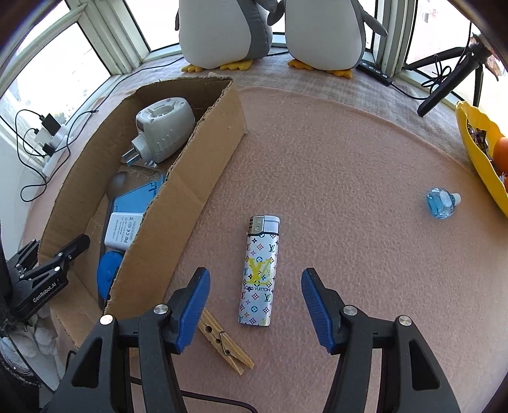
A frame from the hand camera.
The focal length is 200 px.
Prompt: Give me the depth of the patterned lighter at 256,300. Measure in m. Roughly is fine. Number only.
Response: 0.13

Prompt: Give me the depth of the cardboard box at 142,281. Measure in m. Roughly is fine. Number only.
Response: 0.11

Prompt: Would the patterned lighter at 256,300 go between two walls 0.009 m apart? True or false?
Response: false

